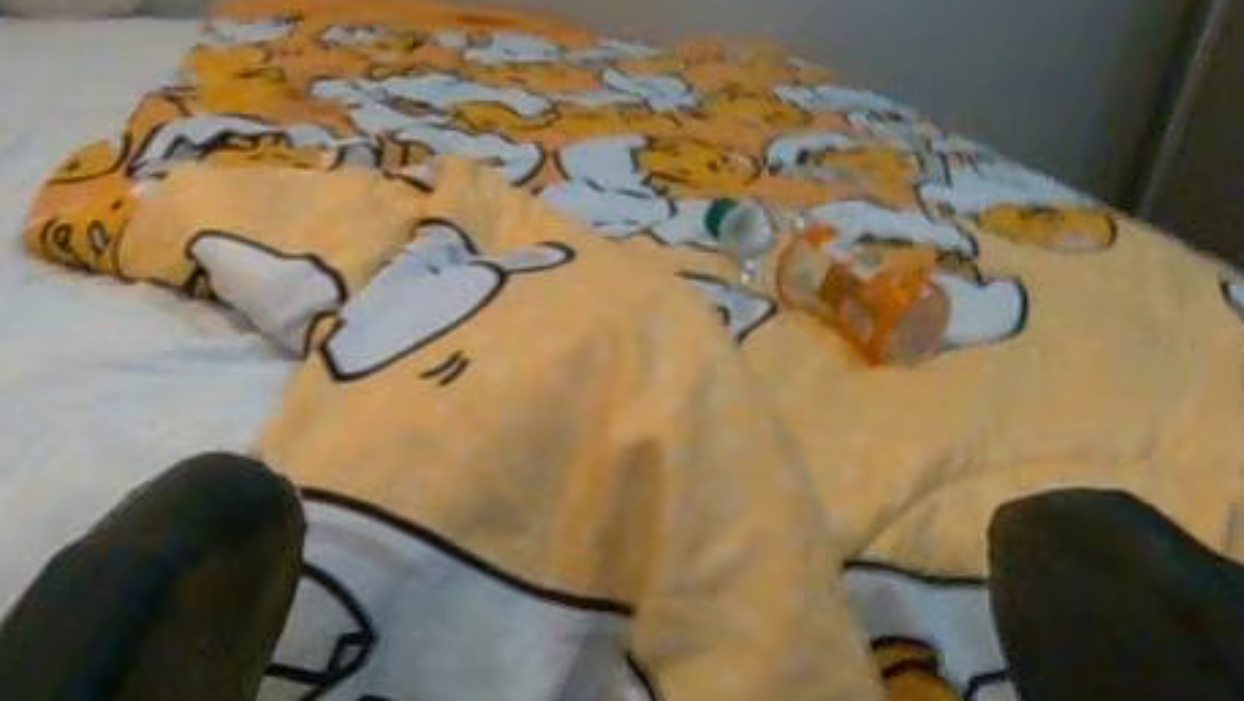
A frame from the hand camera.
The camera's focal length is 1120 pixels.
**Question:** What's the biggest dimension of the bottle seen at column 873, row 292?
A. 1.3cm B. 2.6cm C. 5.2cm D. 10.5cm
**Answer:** D.

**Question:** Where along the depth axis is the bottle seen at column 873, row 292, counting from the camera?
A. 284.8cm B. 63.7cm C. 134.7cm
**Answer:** B.

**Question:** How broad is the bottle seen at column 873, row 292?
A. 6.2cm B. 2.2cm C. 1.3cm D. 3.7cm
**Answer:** A.

